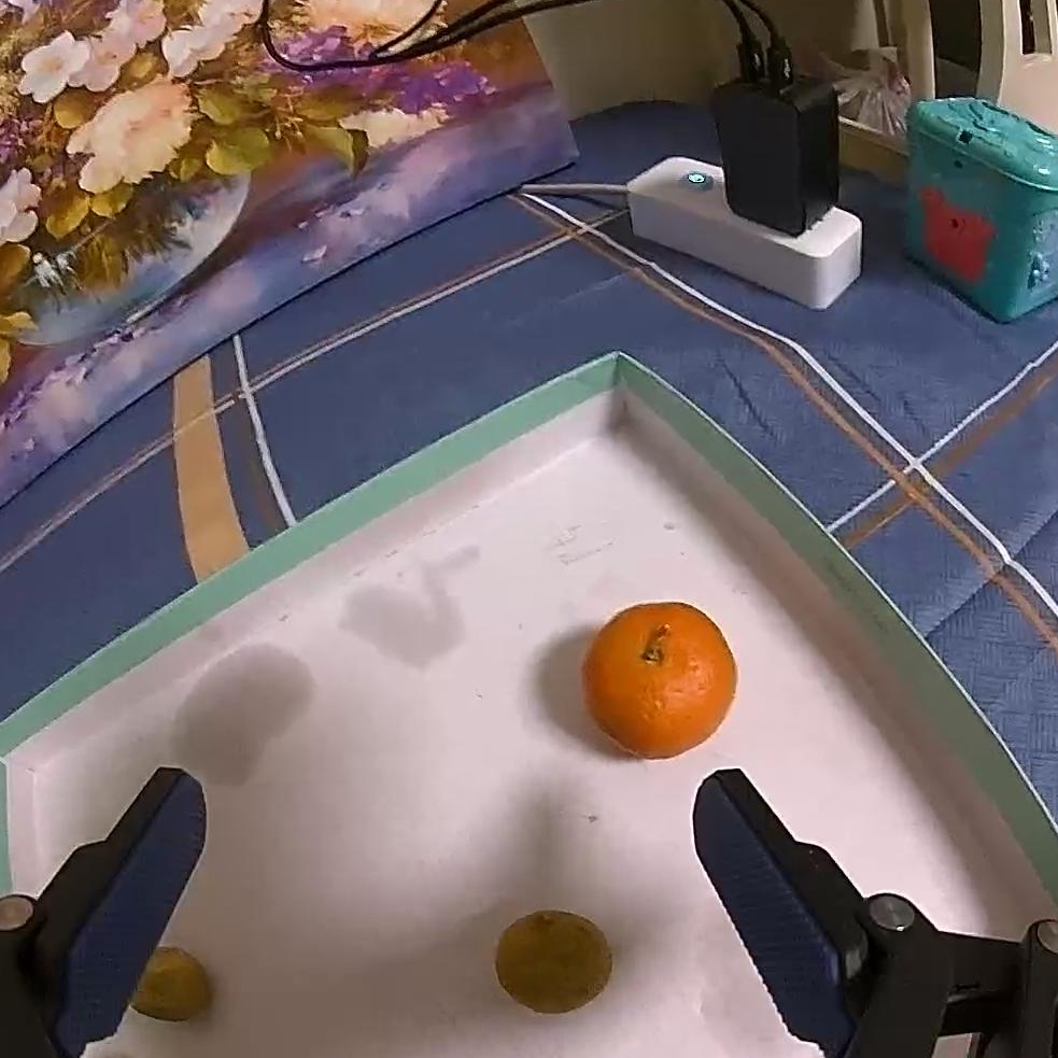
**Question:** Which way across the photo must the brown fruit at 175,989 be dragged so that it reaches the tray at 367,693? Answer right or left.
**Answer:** right

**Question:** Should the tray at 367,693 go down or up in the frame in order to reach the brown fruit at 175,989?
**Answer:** down

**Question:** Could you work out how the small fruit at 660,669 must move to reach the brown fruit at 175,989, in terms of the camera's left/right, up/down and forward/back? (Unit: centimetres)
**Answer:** left: 12.8 centimetres / down: 9.6 centimetres / forward: 0.7 centimetres

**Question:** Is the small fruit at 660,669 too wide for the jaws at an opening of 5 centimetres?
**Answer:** no

